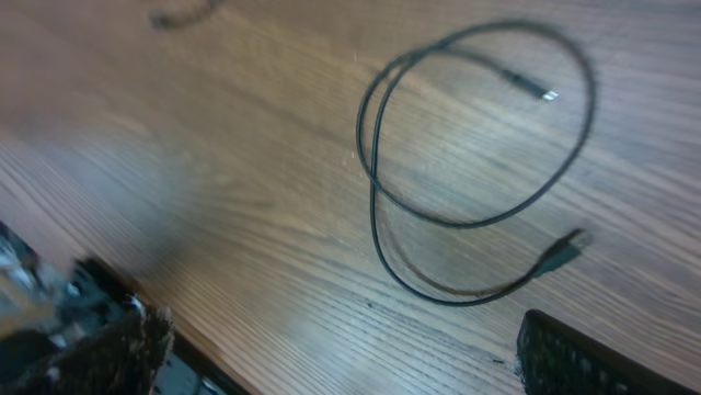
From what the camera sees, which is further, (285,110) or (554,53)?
(285,110)

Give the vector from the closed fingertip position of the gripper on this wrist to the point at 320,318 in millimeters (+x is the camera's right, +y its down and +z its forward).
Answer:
(-26, 84, 251)

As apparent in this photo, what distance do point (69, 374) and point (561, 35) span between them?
0.316 metres

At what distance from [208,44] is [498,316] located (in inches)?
15.20

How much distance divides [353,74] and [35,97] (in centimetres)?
49.5

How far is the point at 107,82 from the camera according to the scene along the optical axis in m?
0.446

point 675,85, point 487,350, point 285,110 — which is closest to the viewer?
point 675,85

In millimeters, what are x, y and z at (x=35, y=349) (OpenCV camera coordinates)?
(-278, 137, 315)

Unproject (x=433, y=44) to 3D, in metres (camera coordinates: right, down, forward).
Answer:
(0.070, -0.124, 0.290)

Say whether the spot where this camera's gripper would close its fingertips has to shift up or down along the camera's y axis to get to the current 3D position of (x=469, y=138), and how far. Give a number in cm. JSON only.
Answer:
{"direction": "up", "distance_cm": 8.0}

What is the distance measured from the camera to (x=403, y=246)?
0.309 m

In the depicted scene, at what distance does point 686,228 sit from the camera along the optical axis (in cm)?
23.3

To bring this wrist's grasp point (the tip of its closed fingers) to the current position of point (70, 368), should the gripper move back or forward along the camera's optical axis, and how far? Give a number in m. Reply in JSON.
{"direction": "back", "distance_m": 0.033}

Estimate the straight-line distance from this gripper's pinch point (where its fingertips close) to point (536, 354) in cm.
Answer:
4.8

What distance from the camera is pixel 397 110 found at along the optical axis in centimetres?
30.4

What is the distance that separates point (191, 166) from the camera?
39.9 cm

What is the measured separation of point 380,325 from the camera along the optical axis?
32.1 centimetres

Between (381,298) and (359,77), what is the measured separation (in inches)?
7.83

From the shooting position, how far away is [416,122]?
29.9 centimetres

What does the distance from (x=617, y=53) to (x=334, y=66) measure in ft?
0.705

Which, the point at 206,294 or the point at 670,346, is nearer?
the point at 670,346

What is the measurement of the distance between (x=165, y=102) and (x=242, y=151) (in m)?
0.124

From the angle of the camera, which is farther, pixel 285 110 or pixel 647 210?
pixel 285 110

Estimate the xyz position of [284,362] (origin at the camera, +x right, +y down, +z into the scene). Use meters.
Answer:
(-0.065, 0.171, 0.365)

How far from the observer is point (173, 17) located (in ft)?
1.301

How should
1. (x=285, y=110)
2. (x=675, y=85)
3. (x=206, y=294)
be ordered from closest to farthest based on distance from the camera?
(x=675, y=85), (x=285, y=110), (x=206, y=294)

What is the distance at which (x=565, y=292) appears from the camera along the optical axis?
26.3 centimetres
